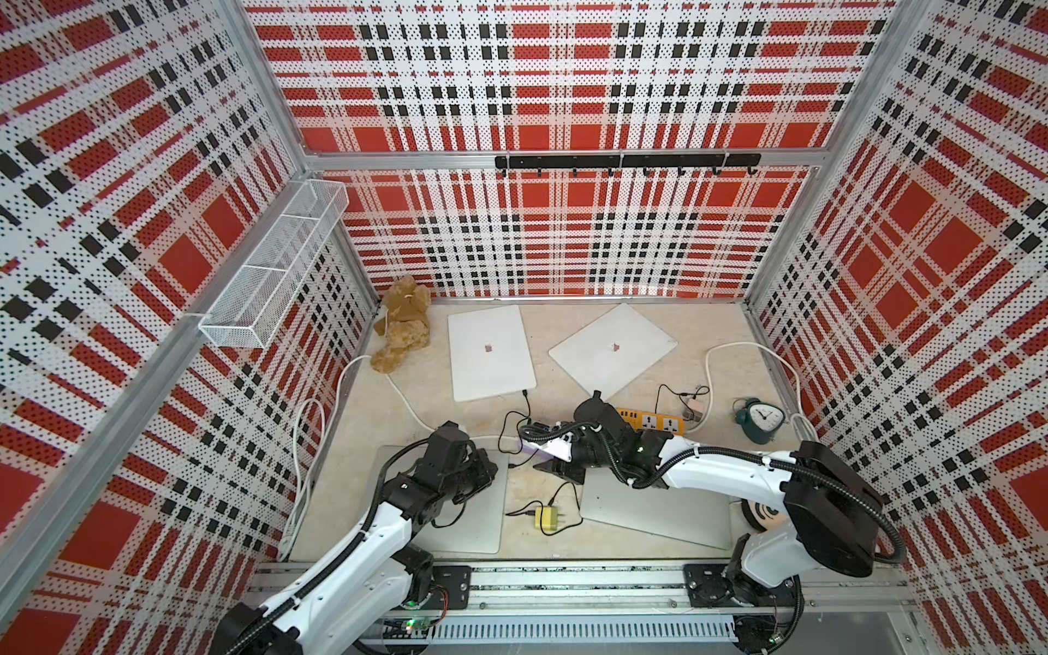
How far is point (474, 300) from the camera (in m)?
1.299
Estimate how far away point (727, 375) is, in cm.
106.0
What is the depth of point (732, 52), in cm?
76.7
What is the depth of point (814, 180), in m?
0.942
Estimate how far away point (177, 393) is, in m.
0.615
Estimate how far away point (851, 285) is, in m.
0.875
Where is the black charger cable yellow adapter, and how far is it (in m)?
(546, 518), 0.809 m
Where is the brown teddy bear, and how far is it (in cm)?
(405, 325), 97.1 cm
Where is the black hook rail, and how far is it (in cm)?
(612, 162), 89.6 cm
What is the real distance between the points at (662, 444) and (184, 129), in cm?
89.4
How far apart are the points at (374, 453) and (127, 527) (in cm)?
41.3
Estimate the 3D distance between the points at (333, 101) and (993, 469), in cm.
133.5
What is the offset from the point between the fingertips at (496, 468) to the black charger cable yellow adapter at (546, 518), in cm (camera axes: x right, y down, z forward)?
10.5, 9.1, -3.2
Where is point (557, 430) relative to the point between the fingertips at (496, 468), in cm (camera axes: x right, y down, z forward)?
12.5, -9.6, -7.6
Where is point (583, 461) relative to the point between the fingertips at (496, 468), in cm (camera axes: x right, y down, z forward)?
16.9, -5.7, -14.0
